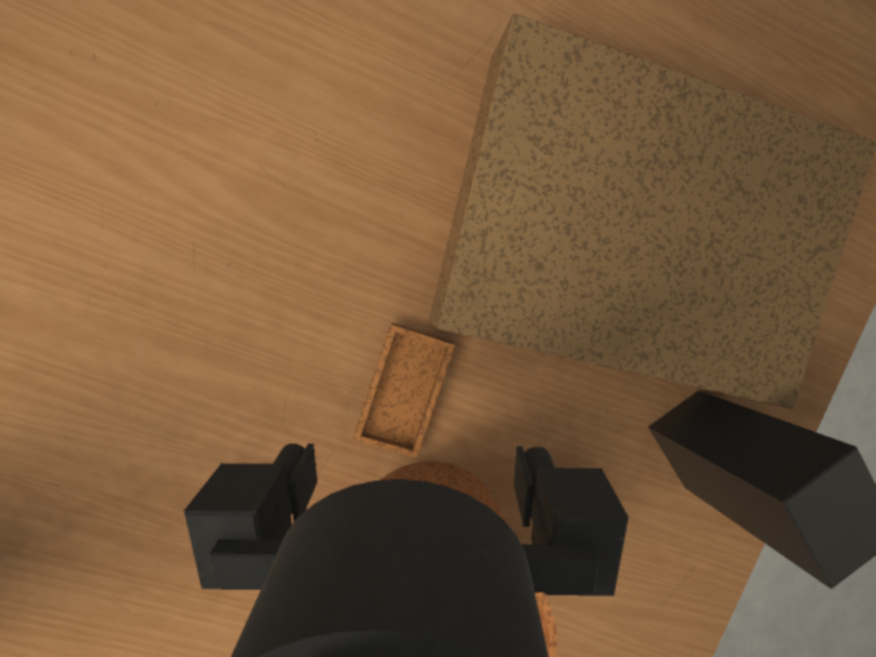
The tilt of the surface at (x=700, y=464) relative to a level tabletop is 90 degrees.
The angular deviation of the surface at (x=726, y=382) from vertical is 90 degrees.
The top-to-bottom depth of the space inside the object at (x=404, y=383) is 0.008 metres.
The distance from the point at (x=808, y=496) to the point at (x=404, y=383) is 0.213 metres.
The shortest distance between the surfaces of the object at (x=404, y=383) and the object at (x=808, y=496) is 0.153 metres.
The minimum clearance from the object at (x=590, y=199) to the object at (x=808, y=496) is 0.005 metres.
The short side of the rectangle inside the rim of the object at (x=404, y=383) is 0.035 metres.
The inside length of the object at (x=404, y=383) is 0.069 metres.
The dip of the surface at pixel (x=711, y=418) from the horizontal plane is 90 degrees.
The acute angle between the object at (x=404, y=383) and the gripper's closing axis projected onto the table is 72 degrees.
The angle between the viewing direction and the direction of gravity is 10 degrees.
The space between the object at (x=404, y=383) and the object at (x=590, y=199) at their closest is 0.009 metres.
